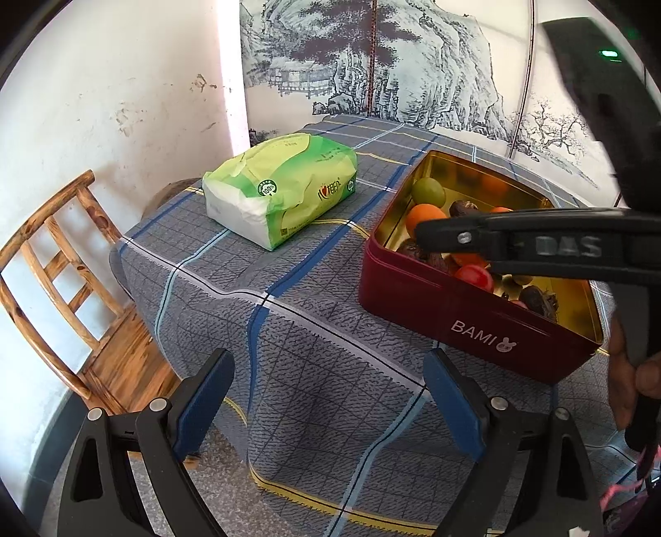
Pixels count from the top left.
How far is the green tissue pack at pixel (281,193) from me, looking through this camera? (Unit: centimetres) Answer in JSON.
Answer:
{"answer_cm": 19.2}
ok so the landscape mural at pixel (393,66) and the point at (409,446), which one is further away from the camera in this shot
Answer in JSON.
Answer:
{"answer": "landscape mural at pixel (393,66)"}
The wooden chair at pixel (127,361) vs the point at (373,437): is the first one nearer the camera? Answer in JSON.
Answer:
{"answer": false}
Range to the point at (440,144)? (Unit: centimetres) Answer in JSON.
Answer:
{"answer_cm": 47.8}
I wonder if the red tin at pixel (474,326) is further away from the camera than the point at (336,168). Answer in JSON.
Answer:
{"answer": false}
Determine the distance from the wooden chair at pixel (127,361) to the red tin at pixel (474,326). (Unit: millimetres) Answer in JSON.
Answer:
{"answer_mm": 642}
